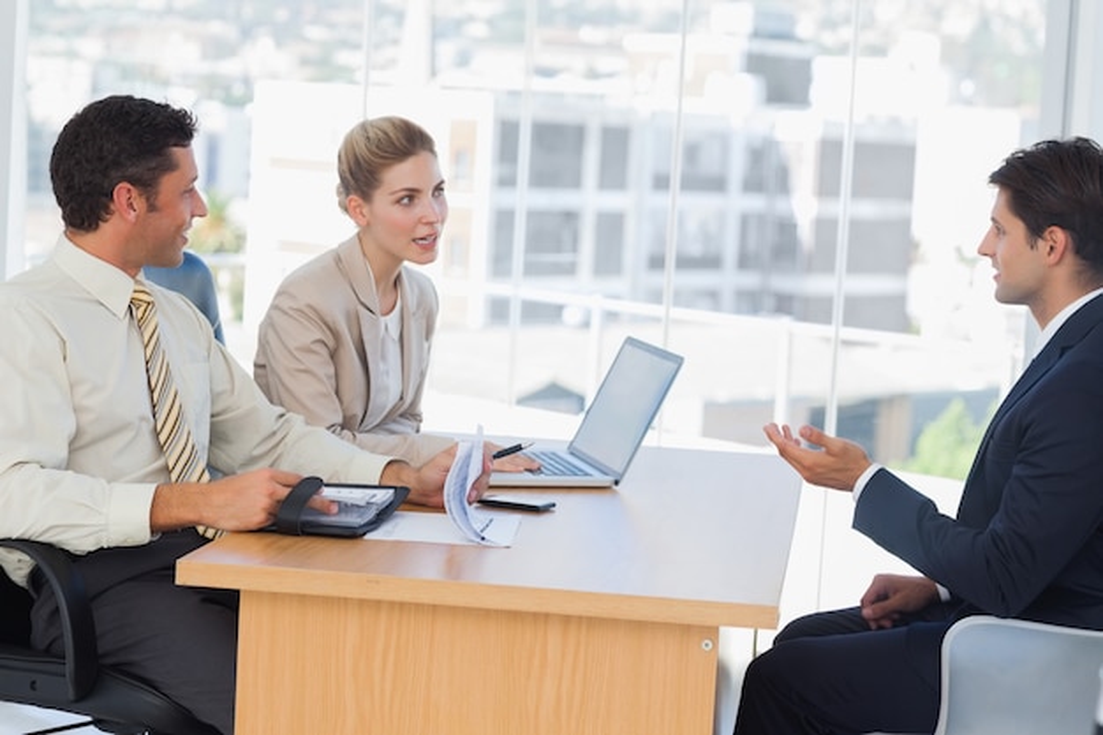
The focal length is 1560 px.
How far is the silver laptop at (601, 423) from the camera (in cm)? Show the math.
Endpoints: (531, 487), (669, 350)
Real size ≈ 36.4 cm
Size in pixels = √((669 − 531)² + (487 − 350)²) = 194 px
Distance = focal length × real size / size in pixels = 1560 × 36.4 / 194 = 292.7 cm
